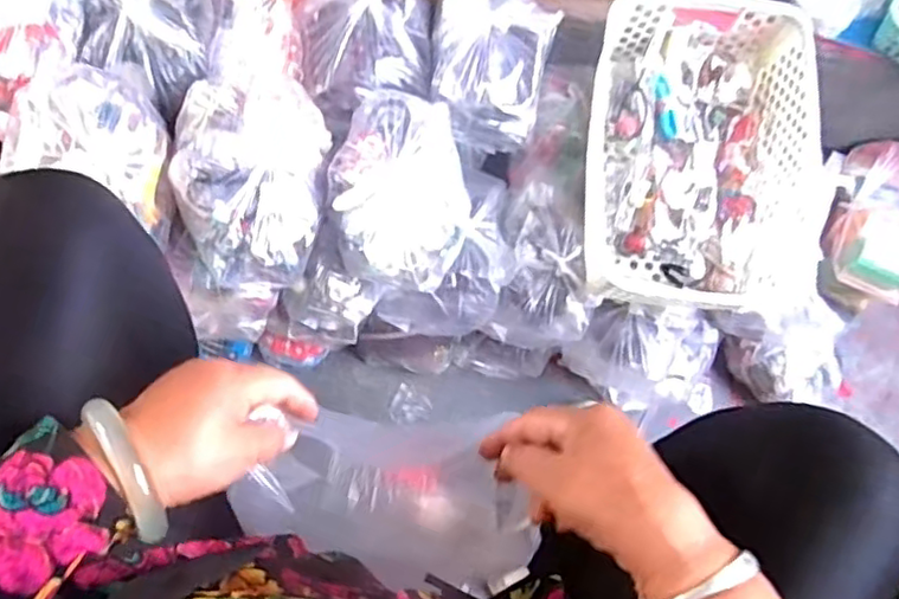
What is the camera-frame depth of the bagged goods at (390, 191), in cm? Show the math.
Opposite edges: (398, 91), (398, 289)
Physical size parallel to the image plane ≈ 18.3 cm
Size in the image = 289 - 91 = 198 px
Focal length ≈ 720 px
Distance = focal length · physical size / size in the image = 720 · 18.3 / 198 = 66.5 cm
